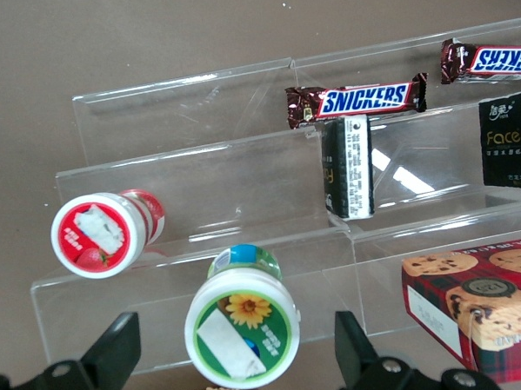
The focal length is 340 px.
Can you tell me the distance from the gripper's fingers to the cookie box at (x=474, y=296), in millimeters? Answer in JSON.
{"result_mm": 121}

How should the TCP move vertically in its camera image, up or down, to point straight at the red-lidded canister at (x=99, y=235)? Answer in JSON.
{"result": "up"}

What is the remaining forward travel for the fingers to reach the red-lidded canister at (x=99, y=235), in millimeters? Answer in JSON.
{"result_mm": 58}

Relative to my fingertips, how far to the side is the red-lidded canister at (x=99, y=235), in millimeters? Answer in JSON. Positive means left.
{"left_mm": 92}

